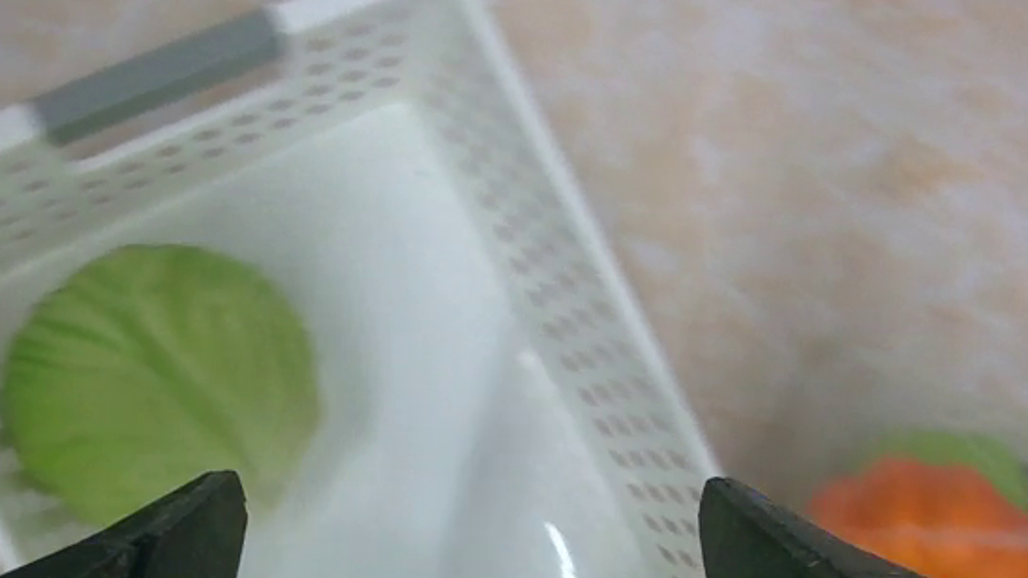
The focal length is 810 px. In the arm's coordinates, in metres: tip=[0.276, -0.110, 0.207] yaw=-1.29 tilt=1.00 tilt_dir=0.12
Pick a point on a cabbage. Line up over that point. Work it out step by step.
Cabbage: at (162, 385)
Going straight down, the gripper lands at: (352, 492)
Error right in the picture ≈ -0.066 m
Error up in the picture ≈ 0.031 m
Picture right, in the arm's axes = (cos(yaw), sin(yaw)) = (cos(-1.29), sin(-1.29)) = (0.277, -0.961)
Picture up, in the arm's axes = (-sin(yaw), cos(yaw)) = (0.961, 0.277)
Move = error right · picture right + error up · picture up = -0.066 · (0.277, -0.961) + 0.031 · (0.961, 0.277) = (0.012, 0.072) m
New position = tip + move = (0.276, -0.110) + (0.012, 0.072) = (0.288, -0.038) m
Distance to move = √(0.012² + 0.072²) = 0.073 m
Lined up before moving (within 0.02 m)? 0.073 ≥ 0.02, so no
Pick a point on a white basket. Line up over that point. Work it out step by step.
White basket: at (483, 524)
Going straight down, the gripper lands at: (352, 492)
Error right in the picture ≈ 0.054 m
Error up in the picture ≈ -0.014 m
Picture right, in the arm's axes = (cos(yaw), sin(yaw)) = (cos(-1.29), sin(-1.29)) = (0.277, -0.961)
Picture up, in the arm's axes = (-sin(yaw), cos(yaw)) = (0.961, 0.277)
Move = error right · picture right + error up · picture up = 0.054 · (0.277, -0.961) + (-0.014) · (0.961, 0.277) = (0.002, -0.056) m
New position = tip + move = (0.276, -0.110) + (0.002, -0.056) = (0.278, -0.166) m
Distance to move = √(0.002² + (-0.056)²) = 0.056 m
Lined up before moving (within 0.02 m)? 0.056 ≥ 0.02, so no
